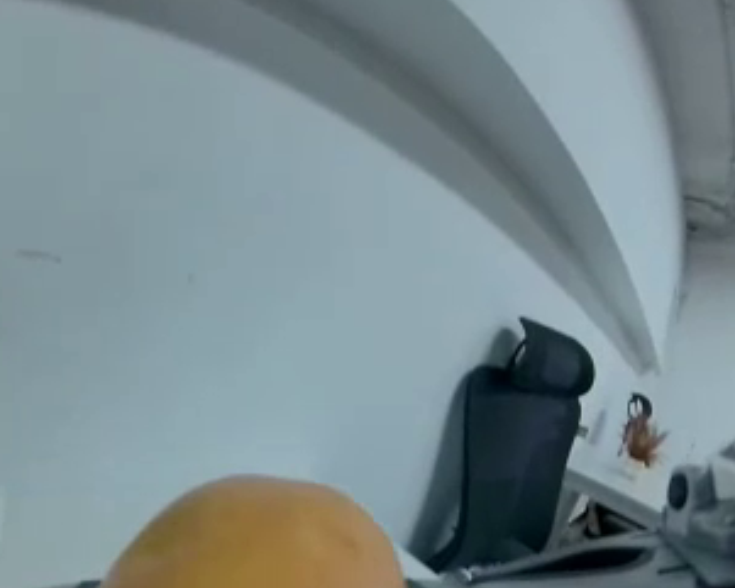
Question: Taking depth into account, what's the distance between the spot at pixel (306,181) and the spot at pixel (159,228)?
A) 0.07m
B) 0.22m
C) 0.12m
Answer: B

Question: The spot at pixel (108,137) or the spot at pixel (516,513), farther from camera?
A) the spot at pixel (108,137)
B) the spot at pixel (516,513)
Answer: B

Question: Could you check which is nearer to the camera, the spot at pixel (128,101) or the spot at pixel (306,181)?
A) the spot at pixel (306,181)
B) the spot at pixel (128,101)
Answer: B

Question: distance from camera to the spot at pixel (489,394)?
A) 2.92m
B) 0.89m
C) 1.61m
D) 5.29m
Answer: B

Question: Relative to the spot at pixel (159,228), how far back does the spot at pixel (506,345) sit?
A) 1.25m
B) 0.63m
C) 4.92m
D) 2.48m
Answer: B

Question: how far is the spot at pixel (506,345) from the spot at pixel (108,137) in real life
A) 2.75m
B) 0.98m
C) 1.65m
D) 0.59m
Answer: B

